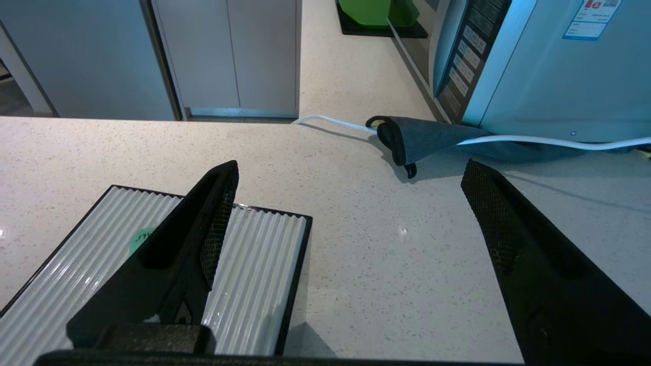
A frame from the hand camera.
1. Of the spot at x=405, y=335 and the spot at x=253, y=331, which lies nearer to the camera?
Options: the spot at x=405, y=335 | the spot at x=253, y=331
the spot at x=253, y=331
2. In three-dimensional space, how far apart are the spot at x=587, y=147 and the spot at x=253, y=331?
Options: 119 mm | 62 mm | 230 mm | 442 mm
442 mm
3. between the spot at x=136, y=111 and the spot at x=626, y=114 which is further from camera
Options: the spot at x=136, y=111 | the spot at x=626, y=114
the spot at x=136, y=111
